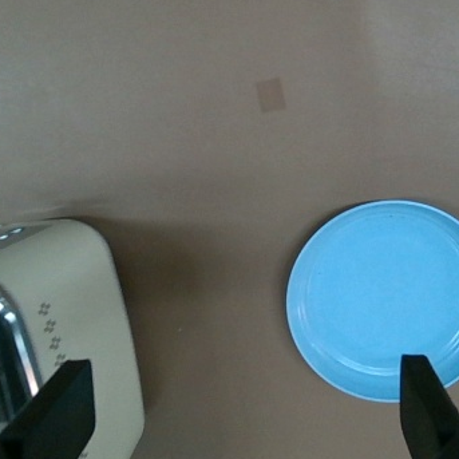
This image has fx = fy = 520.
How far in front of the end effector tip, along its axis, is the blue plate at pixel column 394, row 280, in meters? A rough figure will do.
0.33 meters.
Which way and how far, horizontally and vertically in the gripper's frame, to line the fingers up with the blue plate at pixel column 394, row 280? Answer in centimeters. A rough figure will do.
12 centimeters right, 7 centimeters down.
